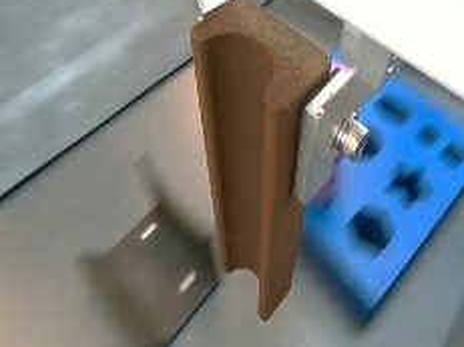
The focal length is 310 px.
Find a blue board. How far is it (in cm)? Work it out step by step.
Pixel: (416, 159)
Opposite edges: (325, 267), (440, 110)
Span in the image = √((440 - 325)² + (267 - 110)²) = 195 px
True span ≈ 23.0 cm
Depth = focal length · true span / span in the image = 310 · 23.0 / 195 = 36.6 cm
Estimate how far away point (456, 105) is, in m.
0.48
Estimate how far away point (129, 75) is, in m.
0.51
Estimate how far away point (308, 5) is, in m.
0.62
